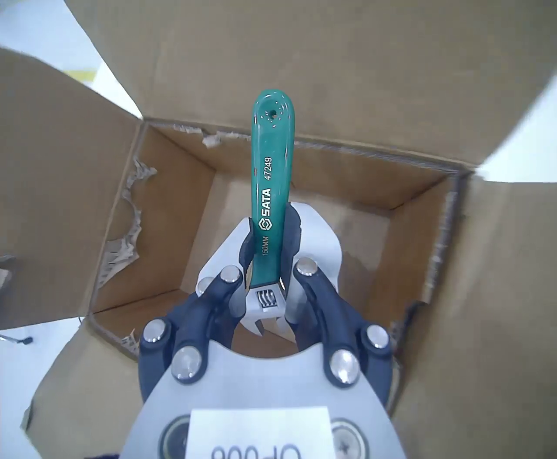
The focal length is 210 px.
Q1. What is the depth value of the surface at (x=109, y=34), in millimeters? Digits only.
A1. 138

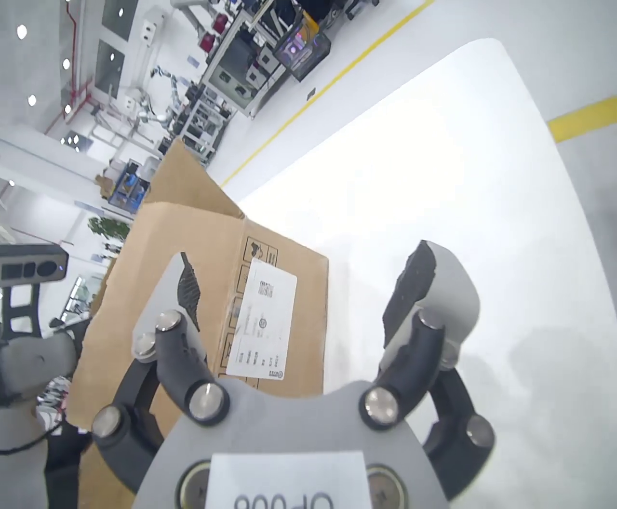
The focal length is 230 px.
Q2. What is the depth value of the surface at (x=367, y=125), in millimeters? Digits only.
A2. 433

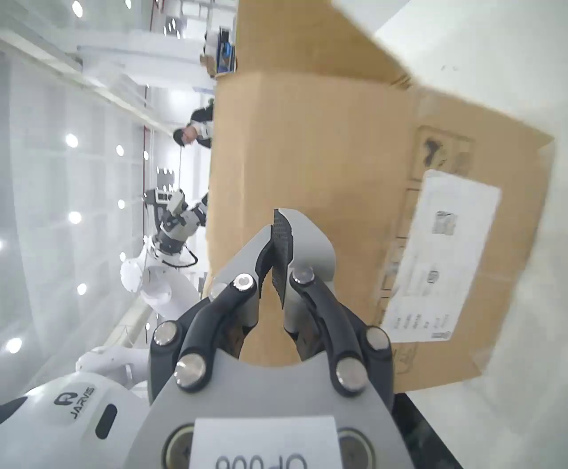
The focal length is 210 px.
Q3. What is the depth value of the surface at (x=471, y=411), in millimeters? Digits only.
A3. 194

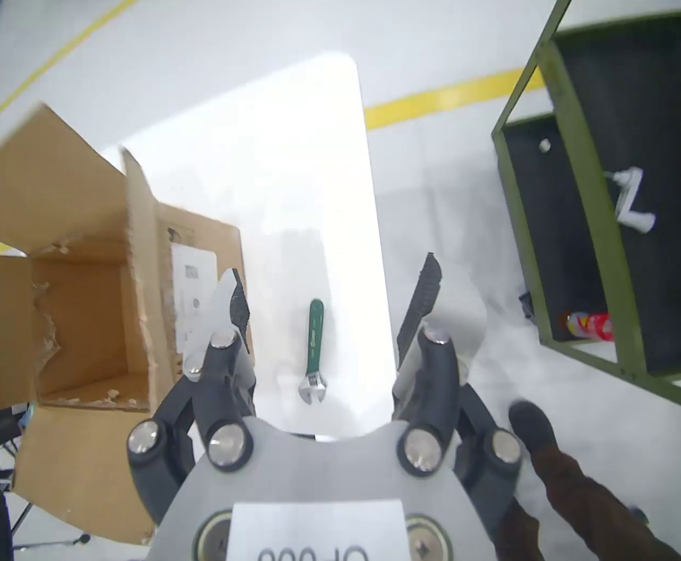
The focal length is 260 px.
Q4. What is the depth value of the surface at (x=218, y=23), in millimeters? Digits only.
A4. 1199

